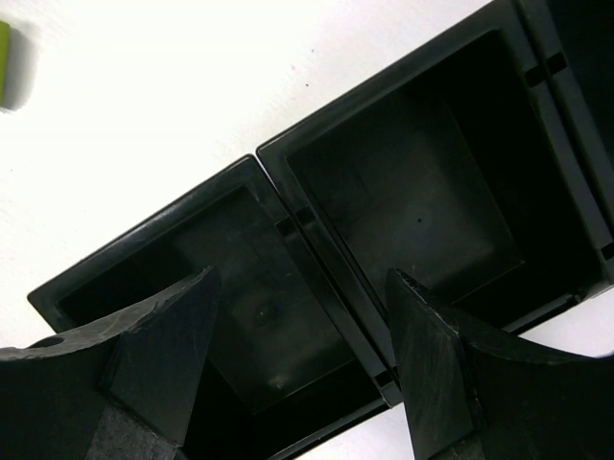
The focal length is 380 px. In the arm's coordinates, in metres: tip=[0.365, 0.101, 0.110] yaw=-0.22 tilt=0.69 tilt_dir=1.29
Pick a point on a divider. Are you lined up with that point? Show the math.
Divider: at (317, 278)
Spot straight below the gripper: (300, 260)
Gap right in the image ≈ 0.007 m
Gap up in the image ≈ -0.009 m
Image right, in the arm's axes = (cos(yaw), sin(yaw)) = (cos(-0.22), sin(-0.22)) = (0.976, -0.218)
Image up, in the arm's axes = (-sin(yaw), cos(yaw)) = (0.218, 0.976)
Move = gap right × image right + gap up × image up = 0.007 × (0.976, -0.218) + (-0.009) × (0.218, 0.976) = (0.005, -0.010) m
Target = tip + move = (0.365, 0.101) + (0.005, -0.010) = (0.370, 0.091) m
Length of the move = √(0.005² + (-0.010)²) = 0.011 m
Lined up (within 0.02 m)? 0.011 < 0.02, so yes
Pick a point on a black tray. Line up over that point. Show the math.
Black tray: at (145, 235)
Spot straight below the gripper: (300, 260)
Gap right in the image ≈ -0.066 m
Gap up in the image ≈ 0.013 m
Image right, in the arm's axes = (cos(yaw), sin(yaw)) = (cos(-0.22), sin(-0.22)) = (0.976, -0.218)
Image up, in the arm's axes = (-sin(yaw), cos(yaw)) = (0.218, 0.976)
Move = gap right × image right + gap up × image up = -0.066 × (0.976, -0.218) + 0.013 × (0.218, 0.976) = (-0.062, 0.027) m
Target = tip + move = (0.365, 0.101) + (-0.062, 0.027) = (0.303, 0.128) m
Length of the move = √((-0.062)² + 0.027²) = 0.068 m
Lined up before the move (within 0.02 m)? 0.068 ≥ 0.02, so no
